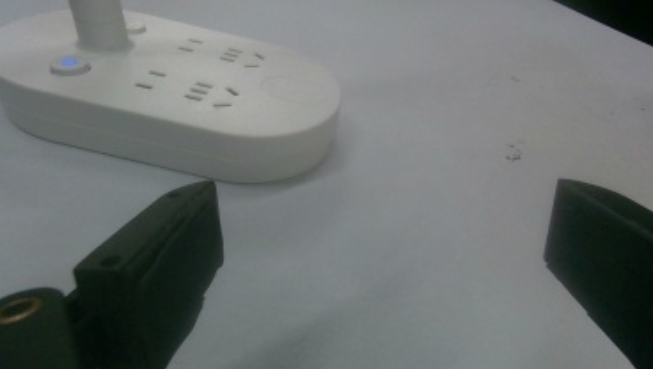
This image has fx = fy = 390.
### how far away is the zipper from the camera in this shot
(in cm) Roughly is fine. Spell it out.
Not in view

### Give the pixel coordinates of a lit button.
x=70, y=64

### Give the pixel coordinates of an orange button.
No orange button visible

